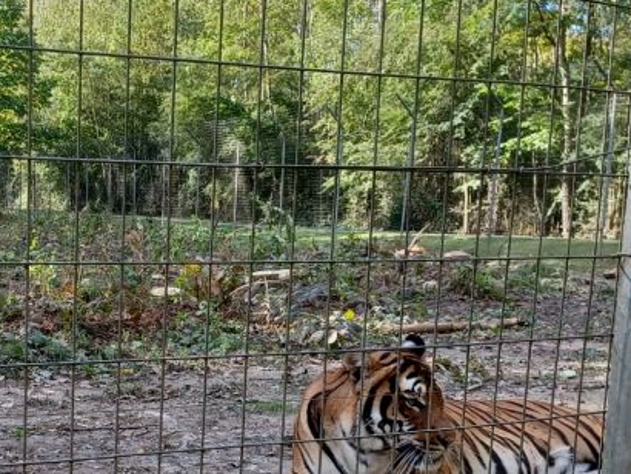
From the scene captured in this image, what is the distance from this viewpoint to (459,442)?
5.59m

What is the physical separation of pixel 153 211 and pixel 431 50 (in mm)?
2014

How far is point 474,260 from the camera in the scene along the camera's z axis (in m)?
2.57

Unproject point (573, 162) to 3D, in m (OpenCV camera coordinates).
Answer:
(0.61, -0.17, 2.77)

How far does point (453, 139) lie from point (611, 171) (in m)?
0.41

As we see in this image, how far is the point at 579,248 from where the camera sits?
358cm

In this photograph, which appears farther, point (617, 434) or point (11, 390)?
point (11, 390)

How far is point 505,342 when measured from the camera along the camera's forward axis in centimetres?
264

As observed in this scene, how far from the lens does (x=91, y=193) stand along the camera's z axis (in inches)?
101

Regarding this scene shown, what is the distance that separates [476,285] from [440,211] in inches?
9.2

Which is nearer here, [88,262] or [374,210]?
[88,262]

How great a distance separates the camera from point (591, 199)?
3.44 m

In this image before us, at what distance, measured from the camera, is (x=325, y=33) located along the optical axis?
732 cm

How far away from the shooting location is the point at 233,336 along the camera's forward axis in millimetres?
9650

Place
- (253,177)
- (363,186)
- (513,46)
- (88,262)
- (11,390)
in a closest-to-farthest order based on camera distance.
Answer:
(88,262), (253,177), (363,186), (513,46), (11,390)

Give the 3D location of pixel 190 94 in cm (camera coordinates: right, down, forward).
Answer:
(-37, -42, 317)

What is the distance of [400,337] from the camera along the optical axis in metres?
3.19

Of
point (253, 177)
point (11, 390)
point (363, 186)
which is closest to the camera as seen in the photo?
point (253, 177)

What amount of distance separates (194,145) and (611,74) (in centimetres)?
122

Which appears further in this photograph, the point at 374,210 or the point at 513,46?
the point at 513,46

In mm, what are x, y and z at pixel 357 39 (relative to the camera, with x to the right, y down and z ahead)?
(130, -663, 3789)

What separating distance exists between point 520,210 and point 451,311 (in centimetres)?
806

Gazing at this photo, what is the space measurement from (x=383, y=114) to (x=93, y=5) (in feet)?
3.15
